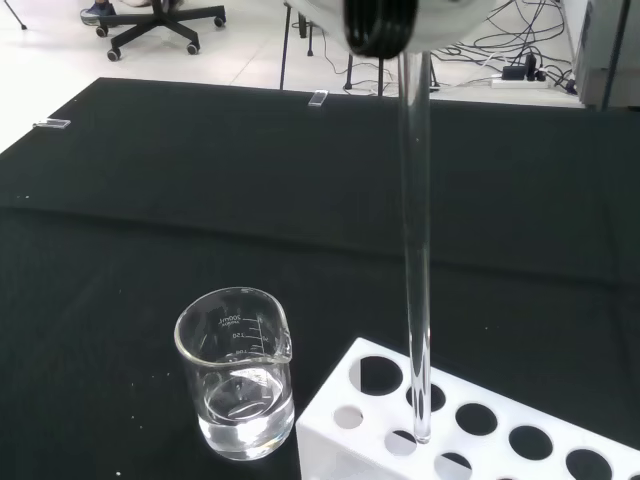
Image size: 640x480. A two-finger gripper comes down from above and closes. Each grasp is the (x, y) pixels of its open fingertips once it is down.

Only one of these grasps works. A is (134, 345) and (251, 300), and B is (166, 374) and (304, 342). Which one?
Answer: B

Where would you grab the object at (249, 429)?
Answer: [[165, 373], [304, 342]]

